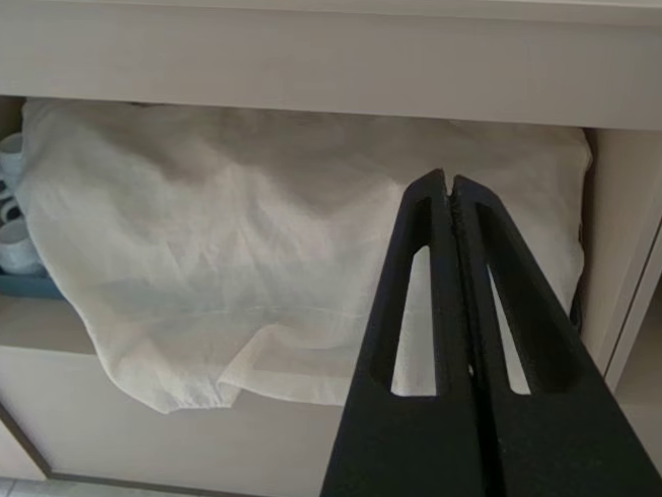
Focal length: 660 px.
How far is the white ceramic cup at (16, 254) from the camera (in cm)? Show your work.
Physical span ≈ 7.2 cm
Opposite edges: (4, 224), (24, 274)
Apparent span = √((24 - 4)² + (274 - 224)²) = 54 px
Depth = focal length · physical span / apparent span = 660 · 7.2 / 54 = 88.0 cm
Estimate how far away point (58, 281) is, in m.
0.81
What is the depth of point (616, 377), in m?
0.74
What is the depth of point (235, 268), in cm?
80.9
